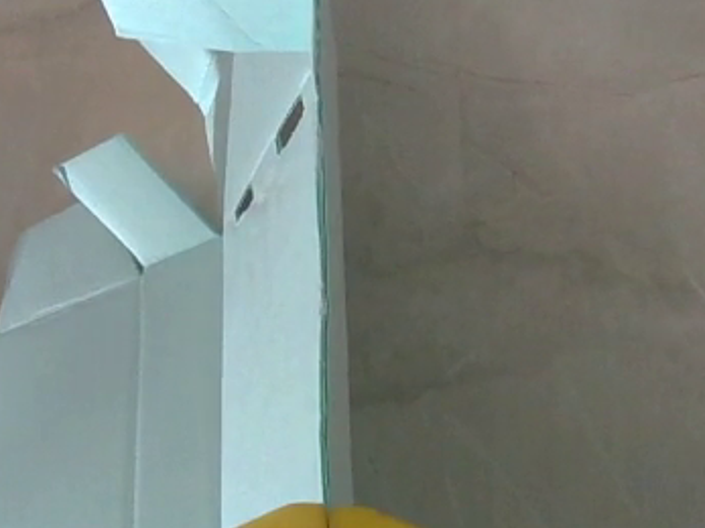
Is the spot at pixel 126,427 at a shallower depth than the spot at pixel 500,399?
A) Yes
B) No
B) No

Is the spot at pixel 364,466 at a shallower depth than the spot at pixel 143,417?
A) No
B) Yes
B) Yes

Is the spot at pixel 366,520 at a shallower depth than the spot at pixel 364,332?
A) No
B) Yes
B) Yes

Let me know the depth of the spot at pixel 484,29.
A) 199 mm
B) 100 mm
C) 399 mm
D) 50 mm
A) 199 mm

